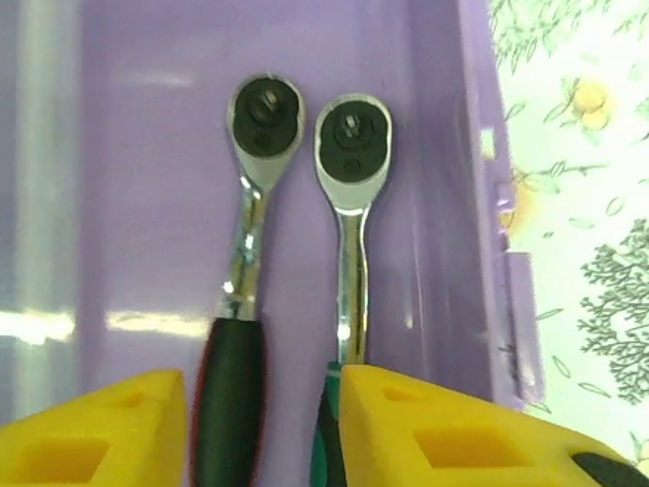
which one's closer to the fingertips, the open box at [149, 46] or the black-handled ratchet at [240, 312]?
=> the black-handled ratchet
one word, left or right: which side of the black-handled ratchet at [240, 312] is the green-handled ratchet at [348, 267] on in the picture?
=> right
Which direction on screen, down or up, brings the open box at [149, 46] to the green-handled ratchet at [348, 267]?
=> down
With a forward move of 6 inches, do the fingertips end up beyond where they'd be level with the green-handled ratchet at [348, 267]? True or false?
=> true
